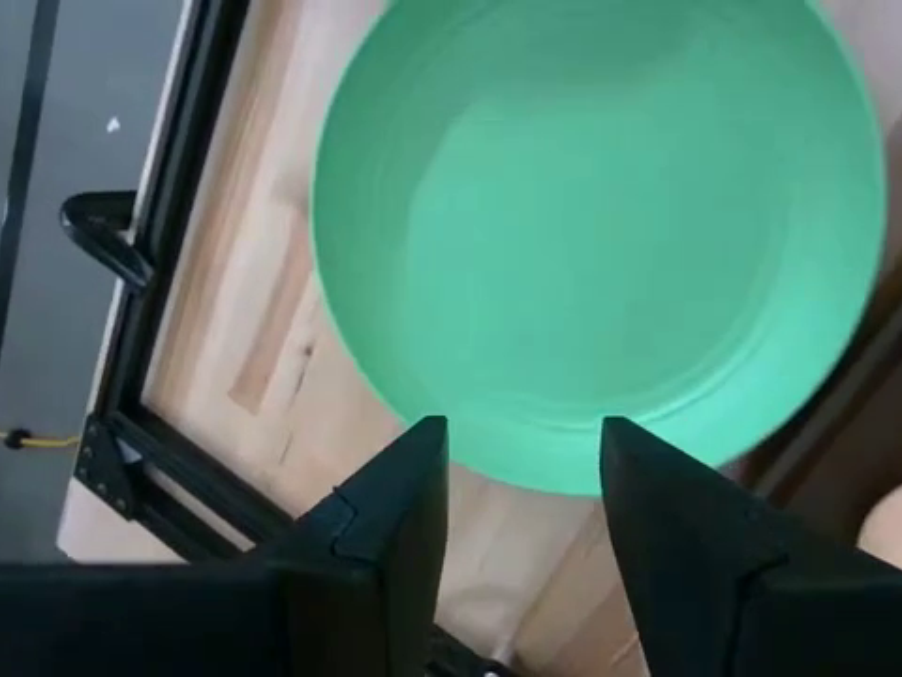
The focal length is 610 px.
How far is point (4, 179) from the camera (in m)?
1.681
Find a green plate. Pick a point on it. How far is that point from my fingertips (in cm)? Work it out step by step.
Where the fingertips would meet: at (534, 449), depth ≈ 11.0 cm
Green plate: at (600, 200), depth ≈ 29.2 cm
Ahead = object depth - fingertip depth = 29.2 - 11.0 = 18.2 cm
Right of the fingertips ≈ 4.9 cm
Down from the fingertips ≈ -8.8 cm
Straight-line distance = √(ahead² + right² + down²) = √(18.2² + 4.9² + (-8.8)²) = 20.8 cm
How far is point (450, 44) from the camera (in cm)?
28.7
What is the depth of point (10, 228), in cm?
171.5
